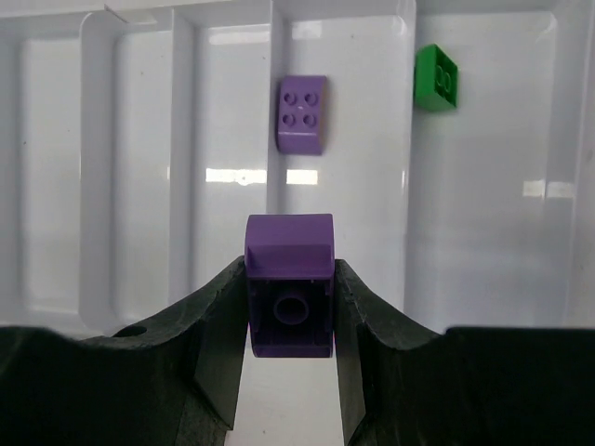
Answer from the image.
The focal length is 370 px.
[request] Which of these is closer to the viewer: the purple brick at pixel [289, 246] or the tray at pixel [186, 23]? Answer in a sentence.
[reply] In the depth comparison of the purple brick at pixel [289, 246] and the tray at pixel [186, 23], the closer one is the purple brick.
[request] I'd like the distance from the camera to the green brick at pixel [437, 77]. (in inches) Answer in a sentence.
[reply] Looking through the camera, the green brick at pixel [437, 77] is about 9.6 in away.
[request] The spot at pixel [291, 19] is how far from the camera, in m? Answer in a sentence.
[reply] The spot at pixel [291, 19] appears at a camera distance of 0.288 m.
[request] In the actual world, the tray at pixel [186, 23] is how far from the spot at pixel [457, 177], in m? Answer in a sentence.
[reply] The straight-line distance between the tray at pixel [186, 23] and the spot at pixel [457, 177] is 0.251 m.
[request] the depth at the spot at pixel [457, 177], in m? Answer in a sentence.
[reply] Measured from the camera, the spot at pixel [457, 177] is 0.278 m away.
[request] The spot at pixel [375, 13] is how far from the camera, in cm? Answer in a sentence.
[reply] Relative to the camera, the spot at pixel [375, 13] sits at a depth of 27.6 cm.
